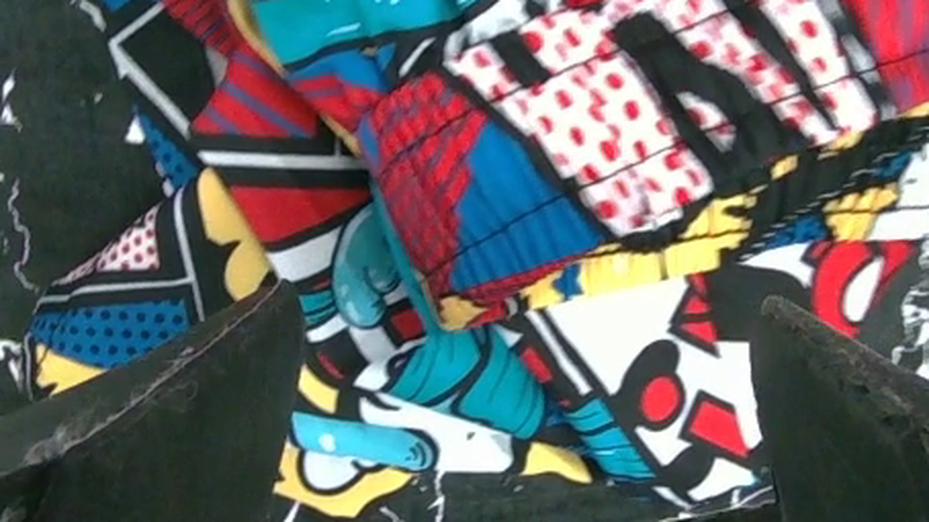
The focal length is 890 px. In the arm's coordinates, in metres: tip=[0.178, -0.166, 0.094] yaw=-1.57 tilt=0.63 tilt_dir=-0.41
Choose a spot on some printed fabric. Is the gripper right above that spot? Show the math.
Printed fabric: at (576, 87)
Spot straight below the gripper: (518, 303)
Gap right in the picture: about 0.013 m
Gap up in the picture: about 0.035 m
Picture right, in the arm's axes = (cos(yaw), sin(yaw)) = (cos(-1.57), sin(-1.57)) = (0.001, -1.000)
Picture up, in the arm's axes = (-sin(yaw), cos(yaw)) = (1.000, 0.001)
Move = gap right * picture right + gap up * picture up = 0.013 * (0.001, -1.000) + 0.035 * (1.000, 0.001) = (0.035, -0.013) m
Target = tip + move = (0.178, -0.166) + (0.035, -0.013) = (0.213, -0.179) m
Length of the move = sqrt(0.035^2 + (-0.013)^2) = 0.037 m
Lined up (within 0.02 m)? 0.037 >= 0.02, so no
